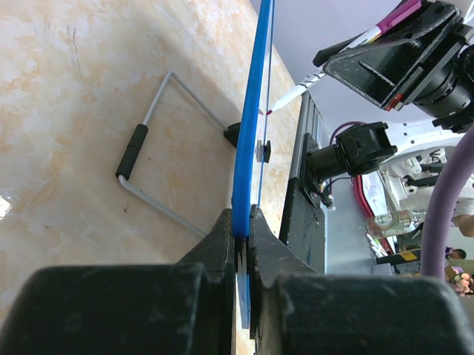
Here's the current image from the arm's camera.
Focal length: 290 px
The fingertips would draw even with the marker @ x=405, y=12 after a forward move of 8.0in.
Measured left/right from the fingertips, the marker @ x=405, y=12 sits 5.8in right.
